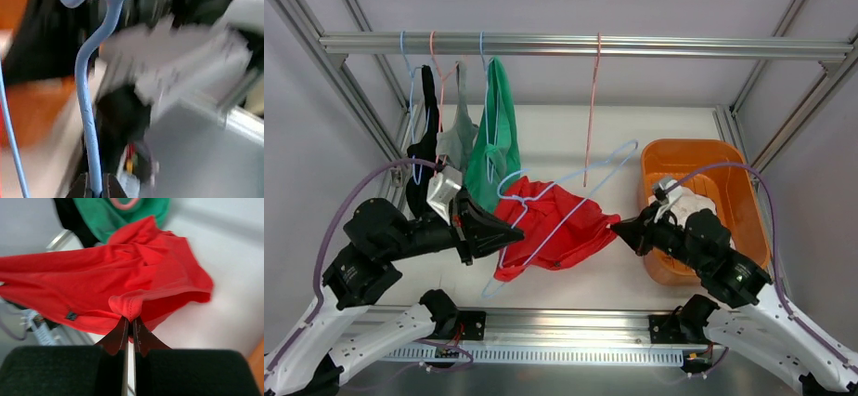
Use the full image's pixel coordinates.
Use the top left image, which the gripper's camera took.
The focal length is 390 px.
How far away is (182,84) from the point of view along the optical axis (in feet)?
2.00

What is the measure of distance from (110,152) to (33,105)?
0.571 feet

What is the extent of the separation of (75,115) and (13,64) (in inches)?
15.02

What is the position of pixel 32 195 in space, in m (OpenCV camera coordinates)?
(-0.152, 0.148, 0.568)

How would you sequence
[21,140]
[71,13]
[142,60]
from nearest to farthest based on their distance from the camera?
[71,13] < [21,140] < [142,60]

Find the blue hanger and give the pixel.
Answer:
[87,106]

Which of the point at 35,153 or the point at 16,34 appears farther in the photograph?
the point at 35,153

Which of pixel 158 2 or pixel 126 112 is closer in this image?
pixel 158 2

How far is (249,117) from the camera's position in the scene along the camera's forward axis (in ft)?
3.29

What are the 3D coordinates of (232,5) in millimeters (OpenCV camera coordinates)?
(118, -109, 477)

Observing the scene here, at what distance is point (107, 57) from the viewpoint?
91.9 centimetres

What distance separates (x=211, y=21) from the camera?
45.6 centimetres

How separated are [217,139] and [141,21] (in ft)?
1.75

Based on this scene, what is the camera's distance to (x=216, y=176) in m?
0.79

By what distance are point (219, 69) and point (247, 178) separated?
1.061 feet

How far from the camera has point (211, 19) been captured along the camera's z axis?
1.486 ft

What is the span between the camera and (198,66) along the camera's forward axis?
2.029 feet

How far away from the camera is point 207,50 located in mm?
635
